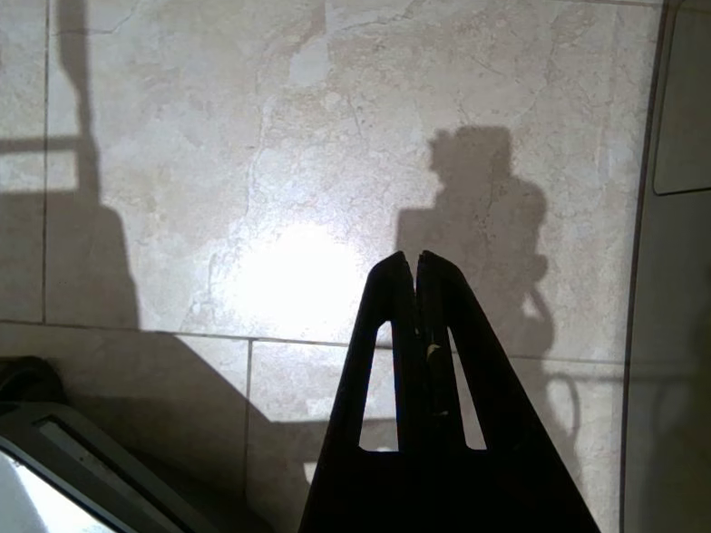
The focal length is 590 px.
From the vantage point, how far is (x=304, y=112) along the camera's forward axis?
53.6 centimetres

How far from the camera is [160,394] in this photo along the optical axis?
55.8 cm

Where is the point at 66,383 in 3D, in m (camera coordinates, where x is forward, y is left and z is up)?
(0.561, 0.276, -0.112)

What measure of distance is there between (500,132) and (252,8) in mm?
247

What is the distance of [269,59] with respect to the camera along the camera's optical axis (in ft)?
1.751

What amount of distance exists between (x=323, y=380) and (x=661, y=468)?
0.297 m

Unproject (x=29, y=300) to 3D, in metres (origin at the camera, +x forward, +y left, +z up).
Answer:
(0.556, 0.307, -0.032)

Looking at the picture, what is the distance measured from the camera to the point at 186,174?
54.3cm

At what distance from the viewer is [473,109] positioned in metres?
0.531

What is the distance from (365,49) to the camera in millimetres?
530

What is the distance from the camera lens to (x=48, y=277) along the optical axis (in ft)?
1.816

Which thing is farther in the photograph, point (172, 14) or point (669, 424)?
point (172, 14)

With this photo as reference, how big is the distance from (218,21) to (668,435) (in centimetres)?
51.5

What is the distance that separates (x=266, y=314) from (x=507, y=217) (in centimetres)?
24.0

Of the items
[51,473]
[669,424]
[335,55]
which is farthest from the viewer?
[335,55]

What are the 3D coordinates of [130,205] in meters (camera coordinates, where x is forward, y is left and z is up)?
(0.547, 0.207, 0.057)

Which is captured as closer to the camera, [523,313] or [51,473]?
[51,473]

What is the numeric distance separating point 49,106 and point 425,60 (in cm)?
34.4

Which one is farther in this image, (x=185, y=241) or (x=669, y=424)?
(x=185, y=241)

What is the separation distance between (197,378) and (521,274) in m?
0.321

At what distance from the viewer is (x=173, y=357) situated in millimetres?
556

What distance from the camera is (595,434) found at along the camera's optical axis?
550 mm

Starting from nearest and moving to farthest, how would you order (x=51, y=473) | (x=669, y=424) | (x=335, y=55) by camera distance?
(x=51, y=473)
(x=669, y=424)
(x=335, y=55)
